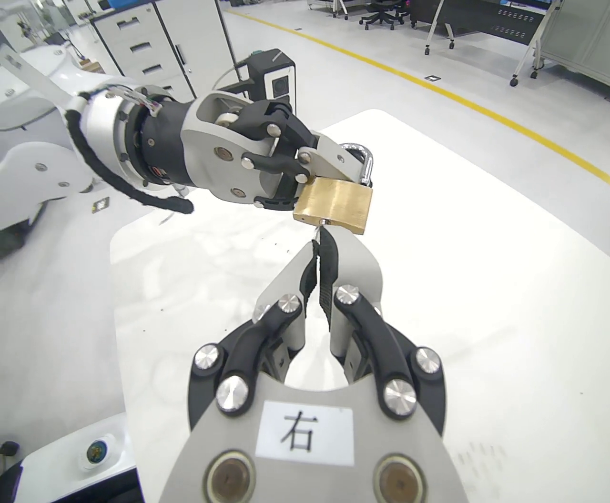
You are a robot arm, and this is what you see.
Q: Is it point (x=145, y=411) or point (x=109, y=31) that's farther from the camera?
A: Point (x=109, y=31).
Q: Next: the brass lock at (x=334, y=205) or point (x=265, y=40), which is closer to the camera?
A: The brass lock at (x=334, y=205).
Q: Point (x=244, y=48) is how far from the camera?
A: About 3.28 metres.
